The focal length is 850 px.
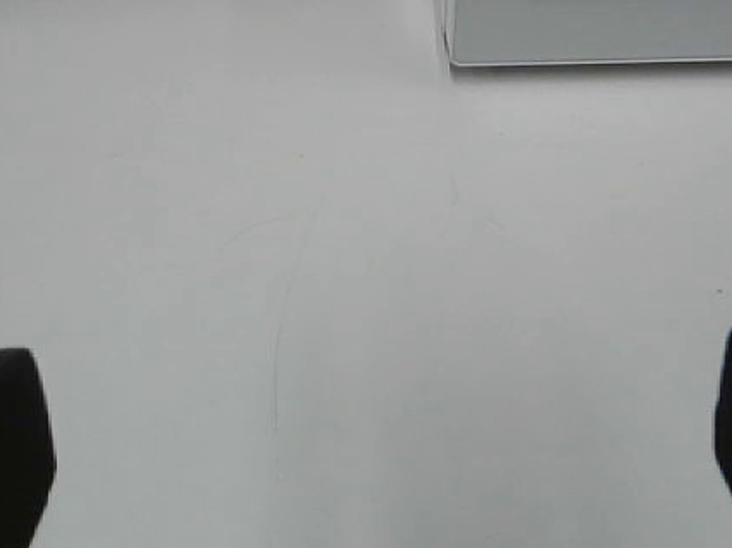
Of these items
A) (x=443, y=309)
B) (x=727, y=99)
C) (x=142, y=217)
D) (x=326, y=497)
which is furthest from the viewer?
(x=727, y=99)

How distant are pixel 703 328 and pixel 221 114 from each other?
0.300 meters

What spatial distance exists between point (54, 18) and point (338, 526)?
0.404m

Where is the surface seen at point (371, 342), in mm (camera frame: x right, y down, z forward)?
(3, 33, 421)

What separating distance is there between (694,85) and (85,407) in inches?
15.62

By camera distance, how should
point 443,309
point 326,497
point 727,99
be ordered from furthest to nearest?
point 727,99 > point 443,309 > point 326,497

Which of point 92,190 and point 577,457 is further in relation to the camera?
point 92,190

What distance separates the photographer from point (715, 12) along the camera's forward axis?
0.486 m

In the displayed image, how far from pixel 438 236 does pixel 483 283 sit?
3.8 centimetres

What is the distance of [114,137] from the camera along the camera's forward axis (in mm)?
510

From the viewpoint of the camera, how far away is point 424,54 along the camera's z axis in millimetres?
546

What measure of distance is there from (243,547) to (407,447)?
8.1 cm

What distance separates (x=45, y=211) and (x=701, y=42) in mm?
396

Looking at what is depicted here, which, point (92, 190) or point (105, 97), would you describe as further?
point (105, 97)

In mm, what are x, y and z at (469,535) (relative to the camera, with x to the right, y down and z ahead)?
(43, 109, 365)

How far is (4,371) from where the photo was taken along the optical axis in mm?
111

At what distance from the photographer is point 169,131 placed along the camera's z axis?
0.511 m

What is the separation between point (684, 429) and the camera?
0.389m

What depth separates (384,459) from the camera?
38.6 cm

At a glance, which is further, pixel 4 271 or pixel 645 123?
pixel 645 123

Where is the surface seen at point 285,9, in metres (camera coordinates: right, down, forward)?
(-0.056, -0.183, 0.578)

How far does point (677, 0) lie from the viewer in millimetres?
479

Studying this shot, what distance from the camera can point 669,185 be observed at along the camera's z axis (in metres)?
0.474
